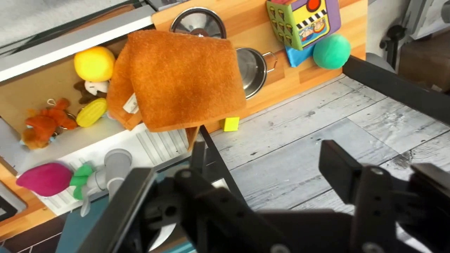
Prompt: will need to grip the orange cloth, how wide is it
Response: 151 mm

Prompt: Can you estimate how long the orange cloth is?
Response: 226 mm

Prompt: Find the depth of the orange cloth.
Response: 402 mm

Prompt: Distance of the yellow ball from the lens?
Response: 430 mm

